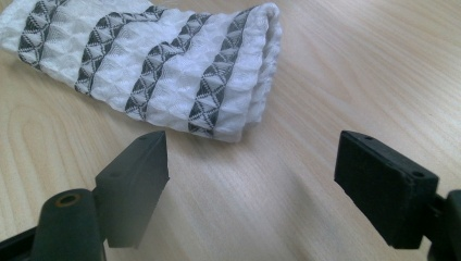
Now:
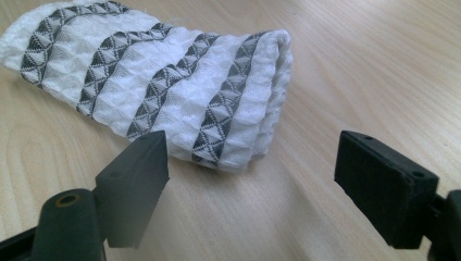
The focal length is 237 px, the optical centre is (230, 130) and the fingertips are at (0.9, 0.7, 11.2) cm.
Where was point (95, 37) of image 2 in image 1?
[90, 17]
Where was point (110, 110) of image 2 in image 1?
[108, 86]
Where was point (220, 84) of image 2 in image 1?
[214, 57]
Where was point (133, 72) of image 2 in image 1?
[129, 50]
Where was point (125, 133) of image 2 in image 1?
[123, 107]
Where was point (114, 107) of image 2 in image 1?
[112, 83]
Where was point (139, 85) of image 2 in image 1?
[135, 62]
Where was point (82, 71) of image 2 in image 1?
[79, 50]
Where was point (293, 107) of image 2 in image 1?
[284, 83]
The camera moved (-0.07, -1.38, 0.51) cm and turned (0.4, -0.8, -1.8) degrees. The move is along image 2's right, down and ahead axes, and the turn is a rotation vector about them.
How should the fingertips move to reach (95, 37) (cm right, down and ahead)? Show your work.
Same point in image 1: (90, 17)
Lens distortion: small
With the camera's turn undone = (90, 17) rotated by (-0.4, 0.8, 1.8) degrees = (98, 16)
Disparity in y = 16 - 37 = -21 px
Pixels from centre = 16 - 130 = -114 px
Depth = (focal length × move down - pixels from centre × move ahead) / disparity = (237 × (-1.38) - (-114) × 0.51) / (-21) = (-327.06 - (-58.14)) / (-21) = -268.92 / (-21) = 12.8 cm
Right of the camera = (x - centre x) × depth / focal length = (95 - 230) × 12.8 / 237 = -7.3 cm
Down from the camera = (y - centre y) × depth / focal length = (37 - 130) × 12.8 / 237 = -5.0 cm
Offset = (right, down, depth) - fingertips = (-7.3, -5.0, 12.8) - (0.9, 0.7, 11.2) = (-8.2, -5.7, 1.6) cm
Would the fingertips close on that exact spot? no
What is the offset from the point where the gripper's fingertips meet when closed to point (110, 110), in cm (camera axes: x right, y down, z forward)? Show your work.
Same point in image 1: (108, 86)
Lens distortion: small
With the camera's turn undone = (108, 86) rotated by (-0.4, 0.8, 1.8) degrees = (114, 84)
Disparity in y = 84 - 110 = -26 px
Pixels from centre = 84 - 130 = -46 px
Depth = (focal length × move down - pixels from centre × move ahead) / disparity = (237 × (-1.38) - (-46) × 0.51) / (-26) = (-327.06 - (-23.46)) / (-26) = -303.6 / (-26) = 11.7 cm
Right of the camera = (x - centre x) × depth / focal length = (110 - 230) × 11.7 / 237 = -5.9 cm
Down from the camera = (y - centre y) × depth / focal length = (110 - 130) × 11.7 / 237 = -1.0 cm
Offset = (right, down, depth) - fingertips = (-5.9, -1.0, 11.7) - (0.9, 0.7, 11.2) = (-6.8, -1.7, 0.5) cm
Would the fingertips close on that exact spot? no
